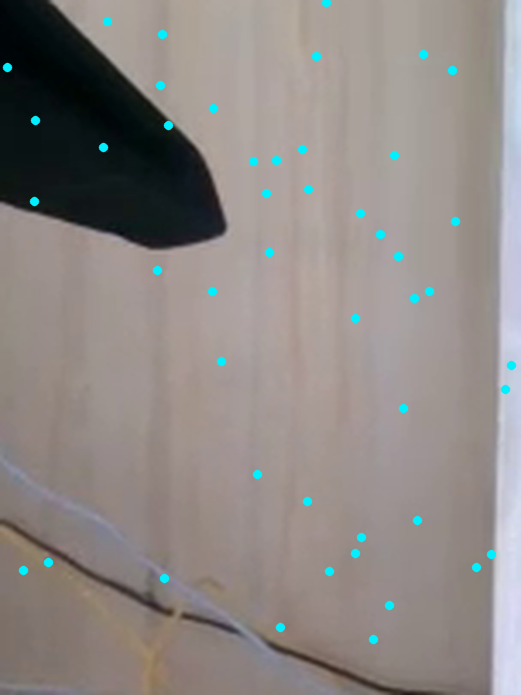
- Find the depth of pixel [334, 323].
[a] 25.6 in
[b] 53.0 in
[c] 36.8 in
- [c]
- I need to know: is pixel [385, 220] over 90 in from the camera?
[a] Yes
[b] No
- [b]
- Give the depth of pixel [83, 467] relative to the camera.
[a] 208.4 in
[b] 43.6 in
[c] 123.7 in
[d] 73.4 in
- [b]
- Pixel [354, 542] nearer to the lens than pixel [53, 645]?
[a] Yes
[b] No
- [a]
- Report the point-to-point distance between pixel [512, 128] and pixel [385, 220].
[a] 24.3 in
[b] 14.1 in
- [a]
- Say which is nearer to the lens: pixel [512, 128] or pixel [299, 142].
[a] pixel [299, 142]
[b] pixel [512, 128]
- [b]
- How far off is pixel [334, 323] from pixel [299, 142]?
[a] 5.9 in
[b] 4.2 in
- [a]
